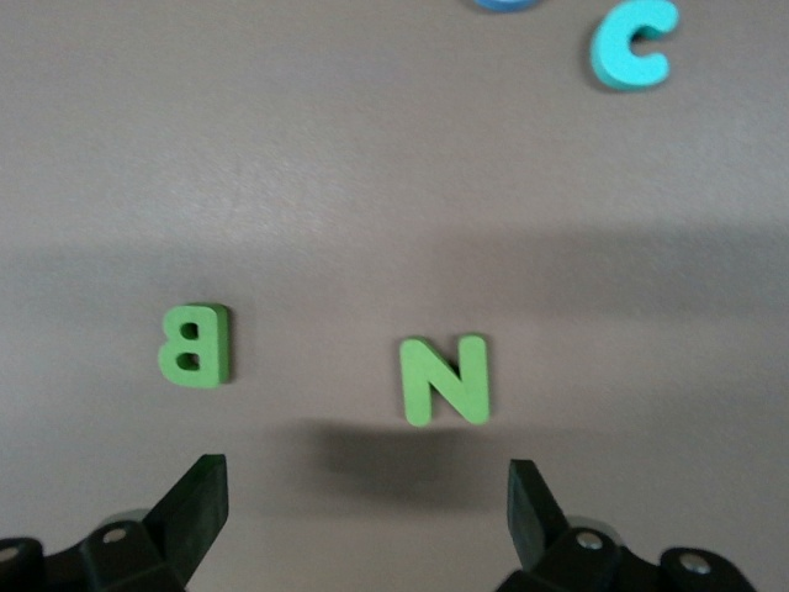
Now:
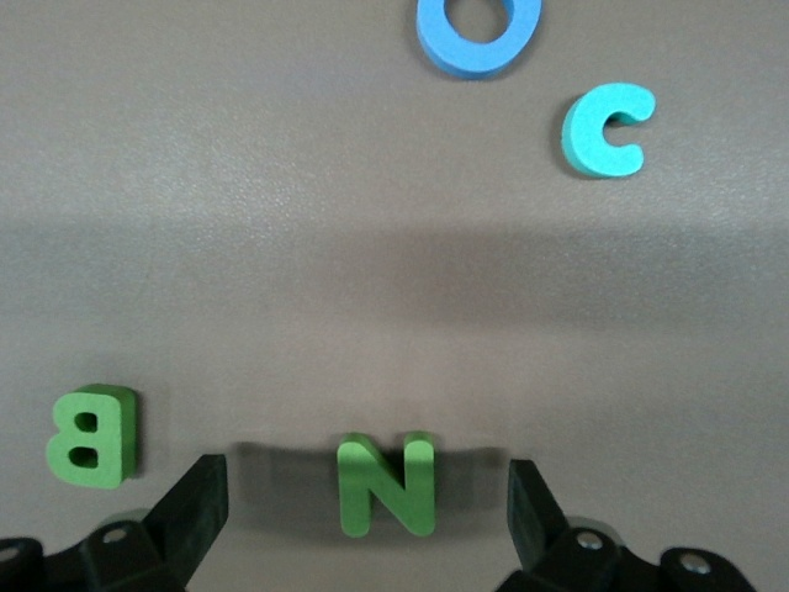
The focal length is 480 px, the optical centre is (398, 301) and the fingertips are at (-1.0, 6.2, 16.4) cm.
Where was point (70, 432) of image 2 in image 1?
[177, 340]
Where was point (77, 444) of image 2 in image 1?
[182, 350]
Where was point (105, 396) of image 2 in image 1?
[204, 308]
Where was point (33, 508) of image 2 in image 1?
[150, 409]
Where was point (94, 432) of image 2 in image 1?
[196, 339]
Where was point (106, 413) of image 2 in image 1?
[205, 323]
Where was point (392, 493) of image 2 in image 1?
[450, 385]
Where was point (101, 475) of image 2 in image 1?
[203, 377]
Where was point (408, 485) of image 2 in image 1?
[464, 377]
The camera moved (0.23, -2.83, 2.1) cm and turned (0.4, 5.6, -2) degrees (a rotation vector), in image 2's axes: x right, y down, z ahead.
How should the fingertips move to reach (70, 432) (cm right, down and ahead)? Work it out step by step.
Same point in image 1: (177, 340)
Lens distortion: small
Corrected for the turn = (177, 340) rotated by (-0.4, -5.6, 2) degrees = (116, 337)
Shift in y = 337 - 432 = -95 px
Pixels from centre = 337 - 301 = 36 px
Depth = (focal length × move down - pixels from centre × move ahead) / shift = (480 × (-2.83) - 36 × 2.1) / (-95) = (-1358.4 - 75.6) / (-95) = -1434 / (-95) = 15.1 cm
Right of the camera = (x - centre x) × depth / focal length = (70 - 398) × 15.1 / 480 = -10.3 cm
Down from the camera = (y - centre y) × depth / focal length = (432 - 301) × 15.1 / 480 = 4.1 cm
From the fingertips = (right, down, depth) - fingertips = (-10.3, 4.1, 15.1) - (-1.0, 6.2, 16.4) = (-9.3, -2.1, -1.3) cm
Between the fingers? no
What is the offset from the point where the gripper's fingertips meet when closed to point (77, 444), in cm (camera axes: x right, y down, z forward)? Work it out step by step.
Same point in image 1: (182, 350)
Lens distortion: small
Corrected for the turn = (182, 350) rotated by (-0.4, -5.6, 2) degrees = (121, 347)
Shift in y = 347 - 444 = -97 px
Pixels from centre = 347 - 301 = 46 px
Depth = (focal length × move down - pixels from centre × move ahead) / shift = (480 × (-2.83) - 46 × 2.1) / (-97) = (-1358.4 - 96.6) / (-97) = -1455 / (-97) = 15.0 cm
Right of the camera = (x - centre x) × depth / focal length = (77 - 398) × 15.0 / 480 = -10.0 cm
Down from the camera = (y - centre y) × depth / focal length = (444 - 301) × 15.0 / 480 = 4.5 cm
From the fingertips = (right, down, depth) - fingertips = (-10.0, 4.5, 15.0) - (-1.0, 6.2, 16.4) = (-9.0, -1.7, -1.4) cm
Between the fingers? no
